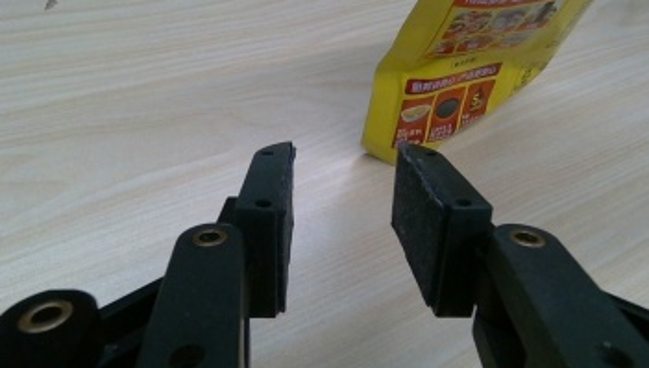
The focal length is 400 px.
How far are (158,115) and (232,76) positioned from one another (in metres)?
0.05

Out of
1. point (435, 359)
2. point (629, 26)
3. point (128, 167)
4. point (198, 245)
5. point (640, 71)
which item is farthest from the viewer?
point (629, 26)

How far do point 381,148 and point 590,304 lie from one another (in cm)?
13.5

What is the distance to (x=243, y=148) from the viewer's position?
0.19 metres

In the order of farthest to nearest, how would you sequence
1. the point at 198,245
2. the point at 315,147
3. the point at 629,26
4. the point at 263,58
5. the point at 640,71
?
the point at 629,26 → the point at 640,71 → the point at 263,58 → the point at 315,147 → the point at 198,245

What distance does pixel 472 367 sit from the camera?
148 mm

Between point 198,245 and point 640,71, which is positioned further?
point 640,71

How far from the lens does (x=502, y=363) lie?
7.1cm

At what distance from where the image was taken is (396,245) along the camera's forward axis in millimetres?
173

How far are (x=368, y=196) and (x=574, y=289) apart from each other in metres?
0.12

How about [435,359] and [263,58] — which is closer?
[435,359]

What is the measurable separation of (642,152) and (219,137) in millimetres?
238

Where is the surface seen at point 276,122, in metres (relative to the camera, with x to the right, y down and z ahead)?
(-0.025, -0.032, 0.205)

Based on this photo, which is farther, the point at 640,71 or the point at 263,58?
the point at 640,71

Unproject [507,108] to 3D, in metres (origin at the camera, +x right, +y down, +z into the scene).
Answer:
(0.109, -0.045, 0.239)

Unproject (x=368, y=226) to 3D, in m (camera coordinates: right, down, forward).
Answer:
(0.019, 0.019, 0.177)

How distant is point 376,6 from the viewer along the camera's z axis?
28.6 cm

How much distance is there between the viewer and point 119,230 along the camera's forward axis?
15.8cm

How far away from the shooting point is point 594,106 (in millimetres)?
252

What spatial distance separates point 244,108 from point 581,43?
0.26 m

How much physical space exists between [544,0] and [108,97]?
0.648ft

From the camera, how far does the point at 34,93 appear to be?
0.634ft

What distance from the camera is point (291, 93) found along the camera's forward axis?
22.0cm
